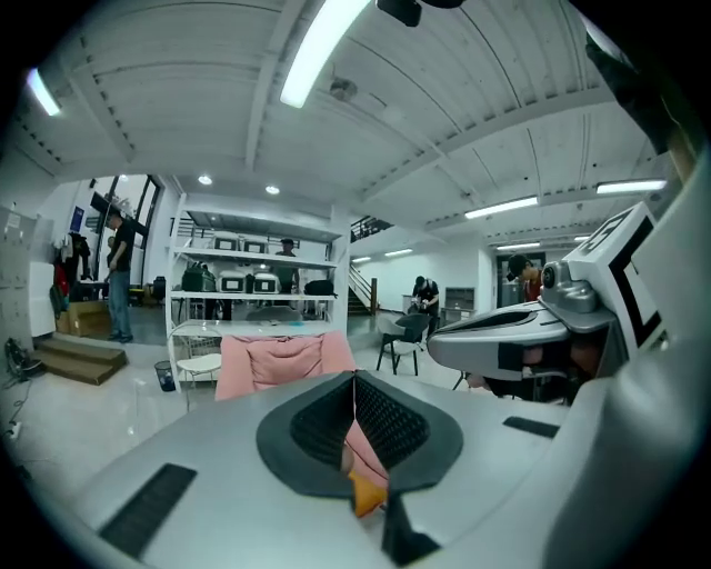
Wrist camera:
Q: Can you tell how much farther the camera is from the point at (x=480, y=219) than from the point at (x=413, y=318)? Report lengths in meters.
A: 0.58
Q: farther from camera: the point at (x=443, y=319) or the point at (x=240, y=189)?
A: point at (x=443, y=319)
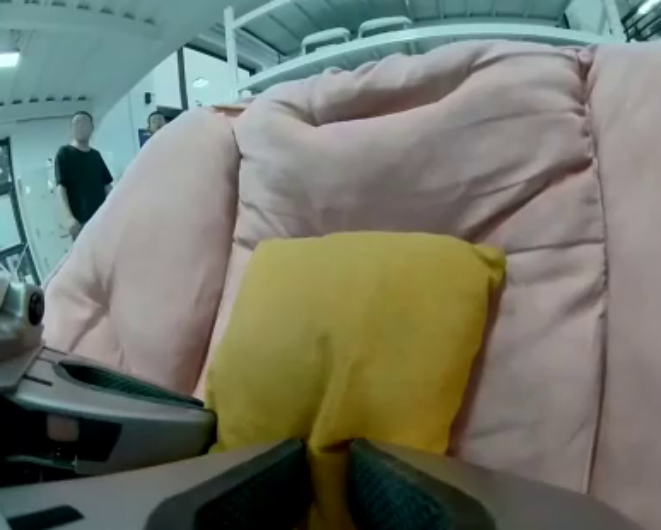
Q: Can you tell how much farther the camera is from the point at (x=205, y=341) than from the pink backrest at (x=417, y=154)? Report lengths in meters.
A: 0.06
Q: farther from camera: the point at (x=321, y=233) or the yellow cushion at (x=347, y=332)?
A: point at (x=321, y=233)
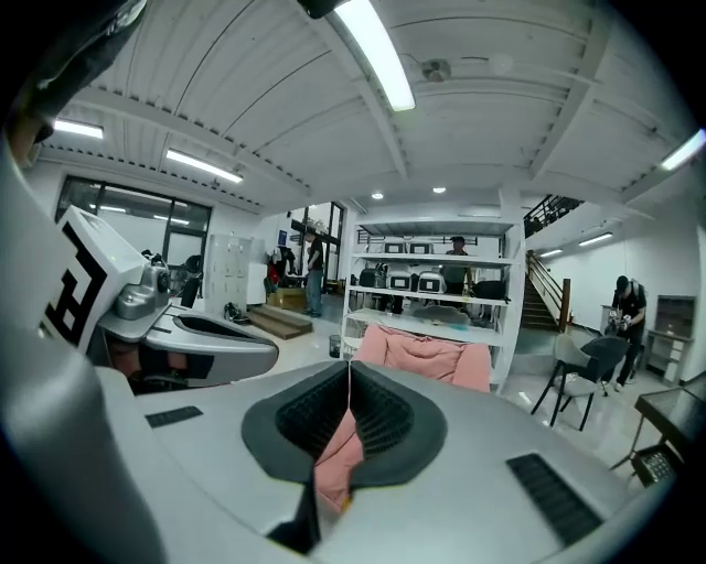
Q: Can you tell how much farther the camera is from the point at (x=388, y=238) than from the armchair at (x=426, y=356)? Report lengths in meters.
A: 1.35
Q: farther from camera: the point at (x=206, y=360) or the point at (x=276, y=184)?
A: point at (x=276, y=184)
